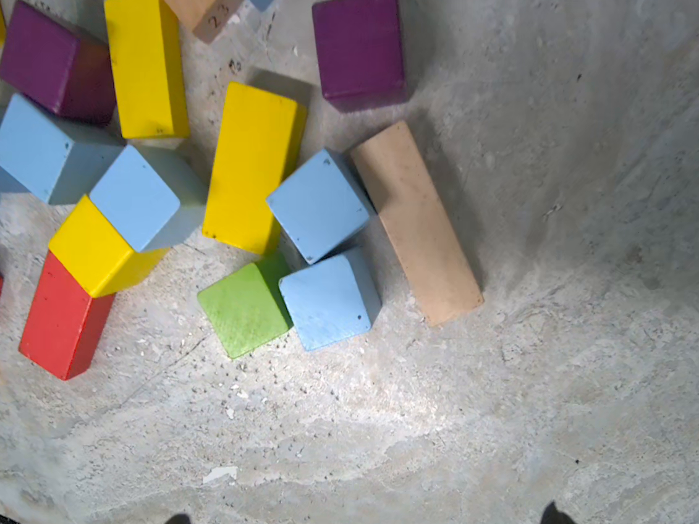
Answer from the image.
Prompt: Need to know how long the wooden block @ (391, 167) is before moving on. Use inches.
Response: 2.9

Prompt: Compared to 2 inches, is the wooden block @ (391, 167) wider?
Response: No

Prompt: Give the depth of the light sky-blue matte brick @ (148, 194) relative to the camera. Use inches.
Response: 6.5

